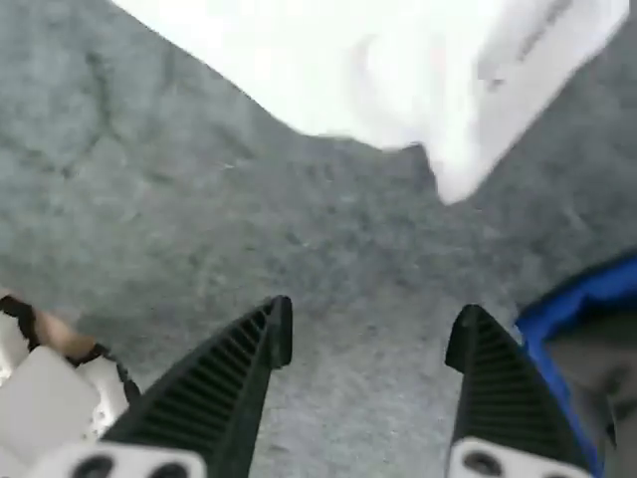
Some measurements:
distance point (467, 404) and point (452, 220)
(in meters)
~0.117 m.
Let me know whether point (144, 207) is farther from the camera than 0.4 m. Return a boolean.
False
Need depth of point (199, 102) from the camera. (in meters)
~0.178 m.
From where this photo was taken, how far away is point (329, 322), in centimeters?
~22.3 cm.
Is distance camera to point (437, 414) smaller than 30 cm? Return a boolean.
True
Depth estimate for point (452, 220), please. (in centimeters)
~19.4 cm.
